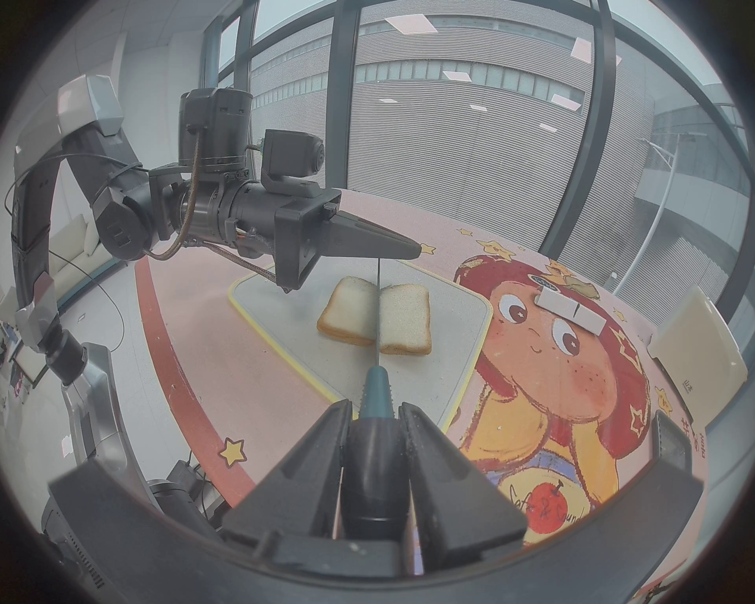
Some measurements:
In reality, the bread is 5 cm wide.
